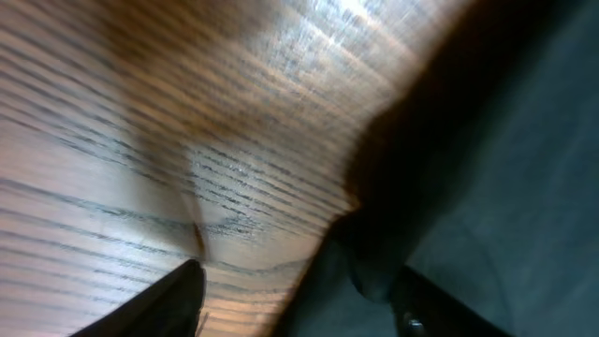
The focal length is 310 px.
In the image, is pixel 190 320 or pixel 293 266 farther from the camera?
pixel 293 266

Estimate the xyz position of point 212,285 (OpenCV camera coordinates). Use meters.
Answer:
(-0.032, 0.041, 0.109)

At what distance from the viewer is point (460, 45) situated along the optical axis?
0.077 meters

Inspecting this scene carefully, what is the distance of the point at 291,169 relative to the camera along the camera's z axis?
8.8cm

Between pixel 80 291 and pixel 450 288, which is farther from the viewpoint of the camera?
pixel 450 288

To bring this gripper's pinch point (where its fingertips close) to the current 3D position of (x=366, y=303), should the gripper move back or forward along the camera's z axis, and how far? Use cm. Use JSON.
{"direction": "forward", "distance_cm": 3.2}

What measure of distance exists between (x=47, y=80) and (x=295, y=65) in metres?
0.053

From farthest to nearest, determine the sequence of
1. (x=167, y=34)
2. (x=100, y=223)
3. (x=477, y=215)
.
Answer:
(x=477, y=215) > (x=100, y=223) > (x=167, y=34)

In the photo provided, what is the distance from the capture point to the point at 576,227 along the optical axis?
0.129 meters

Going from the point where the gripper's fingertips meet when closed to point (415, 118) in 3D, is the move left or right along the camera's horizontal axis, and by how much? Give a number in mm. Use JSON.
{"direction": "right", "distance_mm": 34}

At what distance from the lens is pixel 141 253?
94mm

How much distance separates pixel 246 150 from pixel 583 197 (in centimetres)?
13.2

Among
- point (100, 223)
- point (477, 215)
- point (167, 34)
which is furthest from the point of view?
point (477, 215)

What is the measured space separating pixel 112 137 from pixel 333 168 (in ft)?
0.192

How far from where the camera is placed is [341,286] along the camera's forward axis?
0.390ft

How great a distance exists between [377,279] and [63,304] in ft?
0.346

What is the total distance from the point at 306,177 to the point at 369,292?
50mm

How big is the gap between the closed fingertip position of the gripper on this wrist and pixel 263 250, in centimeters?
1.6

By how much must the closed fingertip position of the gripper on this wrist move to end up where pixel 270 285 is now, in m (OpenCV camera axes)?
(-0.011, 0.010, 0.020)

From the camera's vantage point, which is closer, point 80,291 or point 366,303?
point 80,291

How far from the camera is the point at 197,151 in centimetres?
7.9

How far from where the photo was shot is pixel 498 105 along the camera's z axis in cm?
8.8

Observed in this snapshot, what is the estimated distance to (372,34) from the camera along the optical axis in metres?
0.072

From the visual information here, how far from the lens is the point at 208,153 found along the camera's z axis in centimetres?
8.0

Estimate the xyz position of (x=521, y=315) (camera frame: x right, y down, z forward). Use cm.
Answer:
(11.7, 7.7, 15.9)

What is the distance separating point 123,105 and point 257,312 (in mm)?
93

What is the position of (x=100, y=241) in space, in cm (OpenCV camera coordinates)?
(-5.9, 2.1, 8.9)
